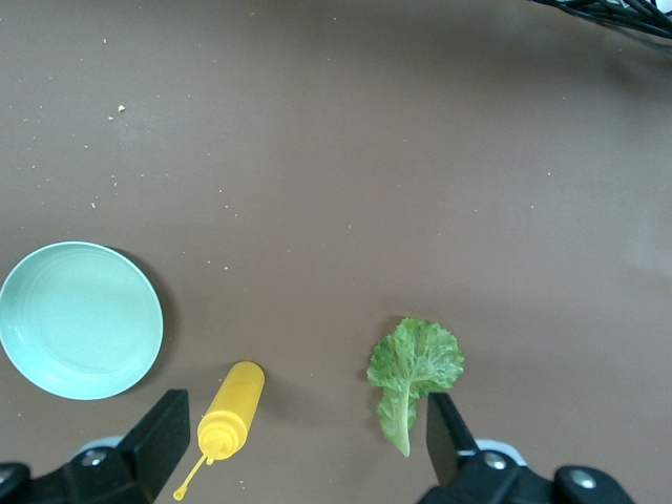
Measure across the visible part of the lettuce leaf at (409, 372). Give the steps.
Physical size ≈ 14.2 cm
Opposite edges: (380, 419), (440, 326)
Apparent size = sqrt((440 - 380)^2 + (419 - 326)^2) = 111 px
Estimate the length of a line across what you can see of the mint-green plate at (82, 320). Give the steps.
Physical size ≈ 19.8 cm
Opposite edges: (81, 242), (81, 399)
Apparent size = 399 - 242 = 157 px
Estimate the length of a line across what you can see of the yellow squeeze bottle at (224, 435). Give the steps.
Physical size ≈ 4.6 cm
Opposite edges: (199, 423), (241, 444)
Apparent size = sqrt((241 - 199)^2 + (444 - 423)^2) = 47 px
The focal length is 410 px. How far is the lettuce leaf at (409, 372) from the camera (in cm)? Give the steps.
Distance = focal length * physical size / apparent size = 410 * 14.2 / 111 = 52.5 cm
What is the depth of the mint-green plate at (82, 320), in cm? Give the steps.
Distance = focal length * physical size / apparent size = 410 * 19.8 / 157 = 51.7 cm
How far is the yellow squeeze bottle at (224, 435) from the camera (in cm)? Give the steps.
Distance = focal length * physical size / apparent size = 410 * 4.6 / 47 = 40.1 cm
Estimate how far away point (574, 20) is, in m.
0.491
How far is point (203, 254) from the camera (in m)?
0.509
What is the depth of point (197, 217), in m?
0.504
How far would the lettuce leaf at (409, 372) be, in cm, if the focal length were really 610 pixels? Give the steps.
Distance = focal length * physical size / apparent size = 610 * 14.2 / 111 = 78.0 cm
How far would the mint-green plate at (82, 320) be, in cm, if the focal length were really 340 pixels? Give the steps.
Distance = focal length * physical size / apparent size = 340 * 19.8 / 157 = 42.9 cm
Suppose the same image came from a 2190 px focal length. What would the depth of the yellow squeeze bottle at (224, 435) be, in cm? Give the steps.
Distance = focal length * physical size / apparent size = 2190 * 4.6 / 47 = 214.3 cm
